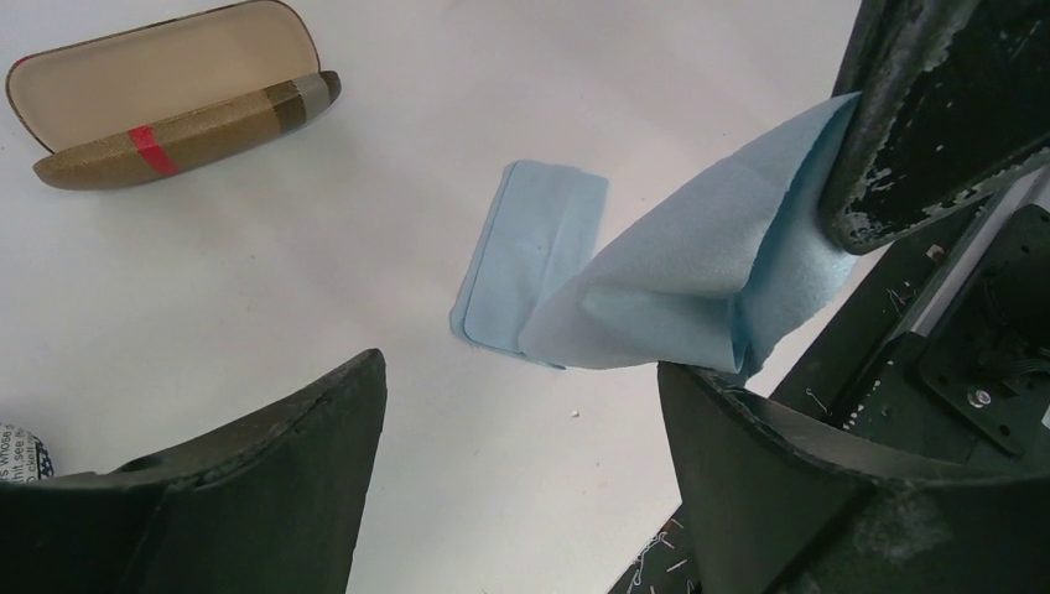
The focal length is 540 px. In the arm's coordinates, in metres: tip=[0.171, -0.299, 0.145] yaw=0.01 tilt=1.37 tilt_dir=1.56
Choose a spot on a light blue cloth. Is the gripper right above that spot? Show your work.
Light blue cloth: at (723, 269)
Going straight down, the gripper lands at: (487, 461)
Gap right in the picture ≈ 0.031 m
Gap up in the picture ≈ -0.002 m
Picture right, in the arm's axes = (cos(yaw), sin(yaw)) = (cos(0.01), sin(0.01)) = (1.000, 0.010)
Picture up, in the arm's axes = (-sin(yaw), cos(yaw)) = (-0.010, 1.000)
Move = gap right × picture right + gap up × picture up = 0.031 × (1.000, 0.010) + (-0.002) × (-0.010, 1.000) = (0.031, -0.002) m
New position = tip + move = (0.171, -0.299) + (0.031, -0.002) = (0.202, -0.301) m
Distance to move = √(0.031² + (-0.002)²) = 0.031 m
Lined up (within 0.02 m)? 0.031 ≥ 0.02, so no
